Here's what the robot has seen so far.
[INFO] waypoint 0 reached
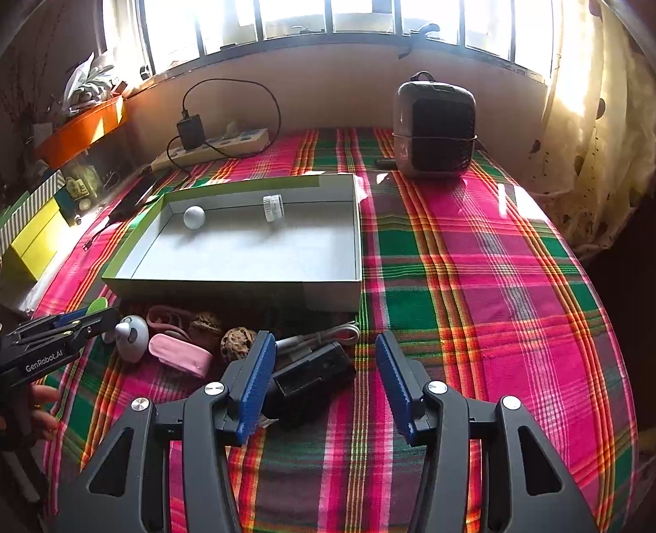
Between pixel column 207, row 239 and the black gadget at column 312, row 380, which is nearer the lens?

black gadget at column 312, row 380

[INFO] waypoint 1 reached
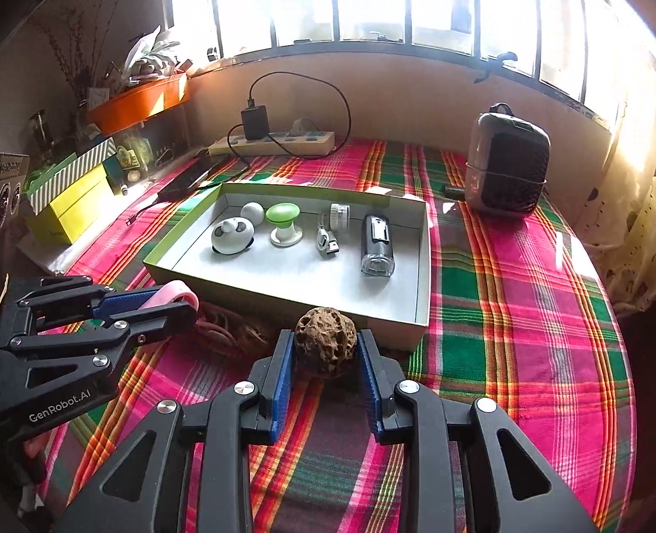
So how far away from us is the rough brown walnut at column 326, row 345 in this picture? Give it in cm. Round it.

10

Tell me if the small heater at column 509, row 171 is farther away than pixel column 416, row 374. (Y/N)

Y

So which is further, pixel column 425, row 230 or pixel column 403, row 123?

pixel column 403, row 123

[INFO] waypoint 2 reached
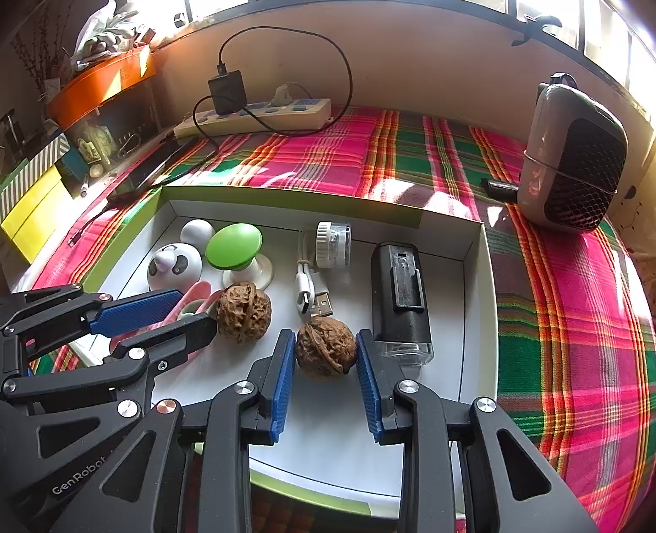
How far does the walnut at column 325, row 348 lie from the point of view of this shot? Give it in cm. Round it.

10

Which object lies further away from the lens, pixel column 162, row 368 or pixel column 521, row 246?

pixel column 521, row 246

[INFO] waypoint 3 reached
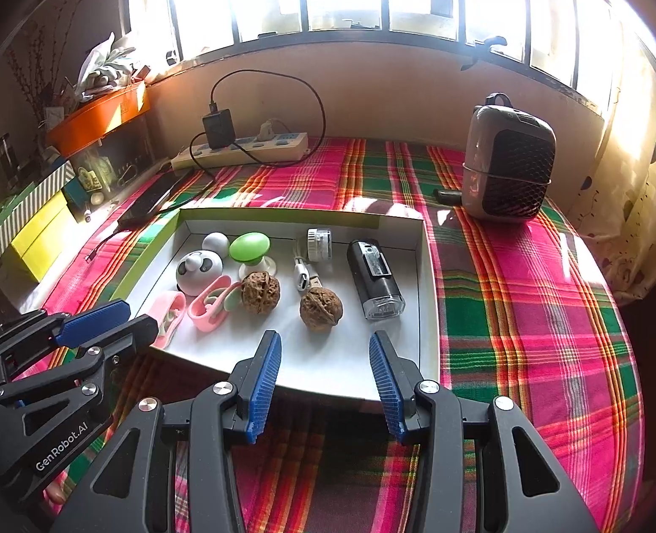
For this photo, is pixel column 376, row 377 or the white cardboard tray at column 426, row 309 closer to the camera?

pixel column 376, row 377

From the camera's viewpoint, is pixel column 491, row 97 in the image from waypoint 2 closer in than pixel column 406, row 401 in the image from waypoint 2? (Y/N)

N

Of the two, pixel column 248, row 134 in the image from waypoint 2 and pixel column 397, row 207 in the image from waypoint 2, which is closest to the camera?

pixel column 397, row 207 in the image from waypoint 2

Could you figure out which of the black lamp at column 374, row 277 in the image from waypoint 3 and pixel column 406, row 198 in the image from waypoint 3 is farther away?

pixel column 406, row 198 in the image from waypoint 3

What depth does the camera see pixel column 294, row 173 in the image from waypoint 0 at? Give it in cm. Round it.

35

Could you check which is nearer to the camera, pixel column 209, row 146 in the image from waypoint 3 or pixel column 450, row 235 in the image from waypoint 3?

pixel column 450, row 235 in the image from waypoint 3

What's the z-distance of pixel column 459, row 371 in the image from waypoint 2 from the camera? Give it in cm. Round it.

11

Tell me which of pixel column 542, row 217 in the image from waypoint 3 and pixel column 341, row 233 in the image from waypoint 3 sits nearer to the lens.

pixel column 341, row 233 in the image from waypoint 3

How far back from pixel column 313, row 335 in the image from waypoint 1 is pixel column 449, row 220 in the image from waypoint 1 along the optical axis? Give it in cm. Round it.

18

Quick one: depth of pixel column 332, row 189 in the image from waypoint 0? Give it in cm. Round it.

27

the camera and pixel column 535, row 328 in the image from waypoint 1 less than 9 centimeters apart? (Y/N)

N

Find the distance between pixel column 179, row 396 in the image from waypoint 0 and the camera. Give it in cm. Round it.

14

